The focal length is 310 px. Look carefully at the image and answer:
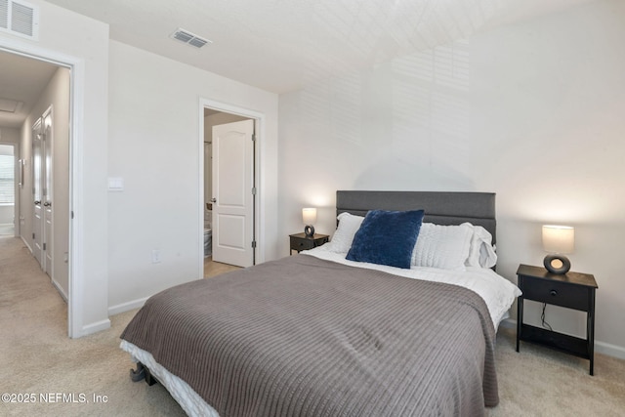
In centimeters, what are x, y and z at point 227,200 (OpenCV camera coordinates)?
(-126, -12, 449)

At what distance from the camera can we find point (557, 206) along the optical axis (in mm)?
2311

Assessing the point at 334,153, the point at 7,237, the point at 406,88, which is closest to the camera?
the point at 406,88

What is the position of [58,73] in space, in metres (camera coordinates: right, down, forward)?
(-2.72, -1.44, 3.27)

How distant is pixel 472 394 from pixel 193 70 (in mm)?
3566

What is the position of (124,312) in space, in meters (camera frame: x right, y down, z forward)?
(-1.76, 0.97, 2.85)

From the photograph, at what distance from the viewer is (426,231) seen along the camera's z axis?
247 centimetres

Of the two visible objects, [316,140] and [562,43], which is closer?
[562,43]

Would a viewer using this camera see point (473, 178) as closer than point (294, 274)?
No

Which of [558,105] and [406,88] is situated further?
[406,88]

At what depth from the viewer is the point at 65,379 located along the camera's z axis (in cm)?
185

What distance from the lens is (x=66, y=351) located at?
2.17 m

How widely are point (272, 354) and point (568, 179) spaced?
2.46 metres

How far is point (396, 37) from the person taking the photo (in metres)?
2.62

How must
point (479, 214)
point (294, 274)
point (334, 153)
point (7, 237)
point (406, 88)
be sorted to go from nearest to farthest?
1. point (294, 274)
2. point (479, 214)
3. point (406, 88)
4. point (334, 153)
5. point (7, 237)

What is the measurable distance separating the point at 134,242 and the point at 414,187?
2.75m

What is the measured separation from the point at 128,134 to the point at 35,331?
178 centimetres

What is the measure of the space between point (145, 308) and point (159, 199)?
161 centimetres

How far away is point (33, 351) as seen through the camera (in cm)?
216

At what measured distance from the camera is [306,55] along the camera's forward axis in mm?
2967

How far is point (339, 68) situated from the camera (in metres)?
3.31

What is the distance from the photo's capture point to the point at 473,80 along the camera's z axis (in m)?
2.63

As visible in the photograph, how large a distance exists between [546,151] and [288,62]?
243cm
